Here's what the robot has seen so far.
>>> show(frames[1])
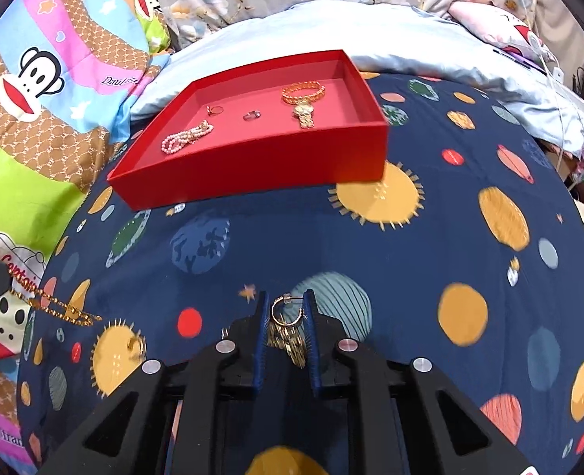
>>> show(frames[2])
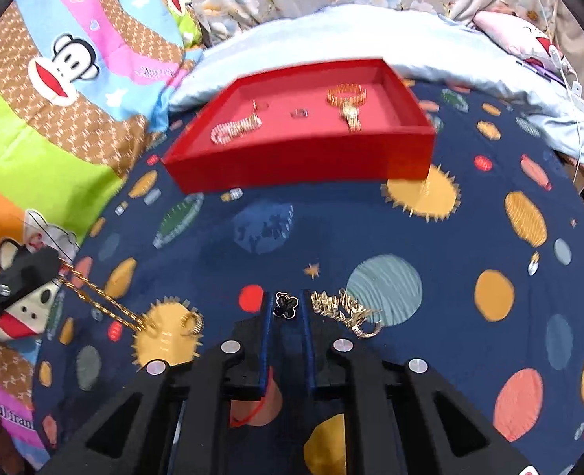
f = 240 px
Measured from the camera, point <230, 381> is 3in away.
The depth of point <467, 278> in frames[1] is 5in.
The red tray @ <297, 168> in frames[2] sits 8in from the camera.
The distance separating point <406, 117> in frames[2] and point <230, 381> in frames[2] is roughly 10in.
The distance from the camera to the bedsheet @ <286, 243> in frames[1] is 6in.
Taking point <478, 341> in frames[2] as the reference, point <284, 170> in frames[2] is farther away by 4in.
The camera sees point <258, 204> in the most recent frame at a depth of 8in.
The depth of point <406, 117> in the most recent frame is 8in.
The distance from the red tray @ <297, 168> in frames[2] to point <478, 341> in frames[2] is 7in.
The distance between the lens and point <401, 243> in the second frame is 6in.
